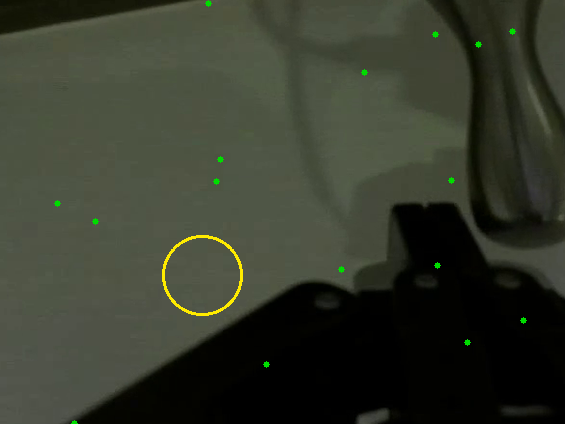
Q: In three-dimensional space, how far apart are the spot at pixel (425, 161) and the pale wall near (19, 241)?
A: 193 mm.
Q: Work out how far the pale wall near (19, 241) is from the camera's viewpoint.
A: 341 mm.
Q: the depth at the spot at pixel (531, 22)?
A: 176 mm.
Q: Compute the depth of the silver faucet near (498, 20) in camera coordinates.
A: 175 mm.
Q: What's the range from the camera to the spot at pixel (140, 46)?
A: 333 mm.
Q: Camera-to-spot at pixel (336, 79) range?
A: 313 mm.
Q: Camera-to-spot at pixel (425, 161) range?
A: 303 mm.
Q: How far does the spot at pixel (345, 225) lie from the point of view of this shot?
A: 309 mm.
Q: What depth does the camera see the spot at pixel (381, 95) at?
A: 308 mm.
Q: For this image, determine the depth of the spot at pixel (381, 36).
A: 309 mm.
